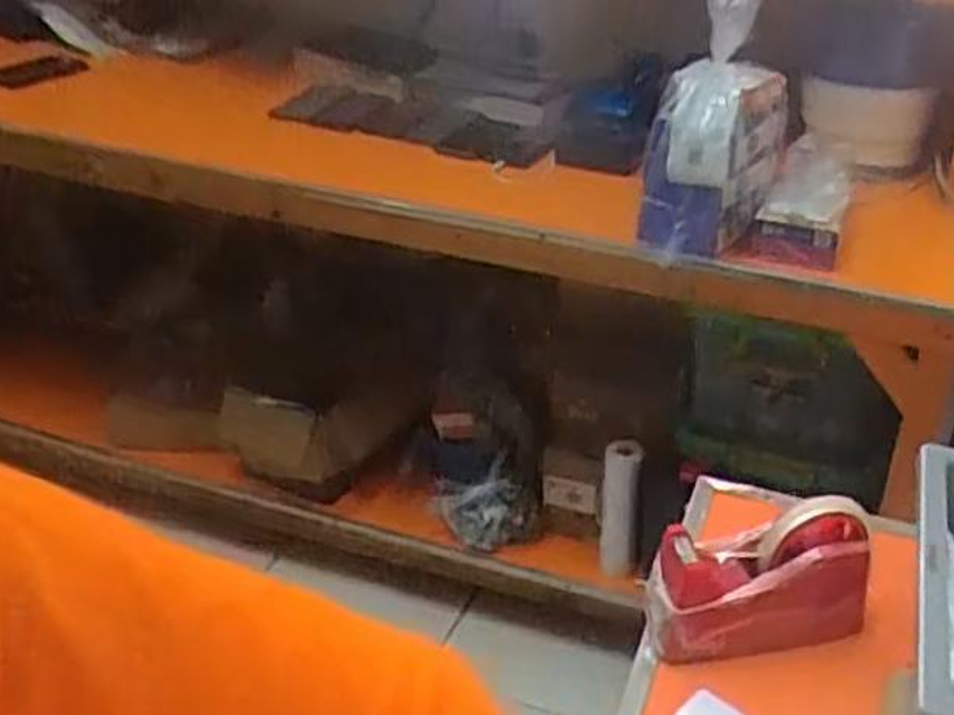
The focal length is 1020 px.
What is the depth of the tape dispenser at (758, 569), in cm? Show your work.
Edge pixels: (646, 601), (870, 559)
True size ≈ 16.6 cm
Size in the image = √((870 − 646)² + (601 − 559)²) = 228 px
Depth = focal length × true size / size in the image = 1020 × 16.6 / 228 = 74.3 cm
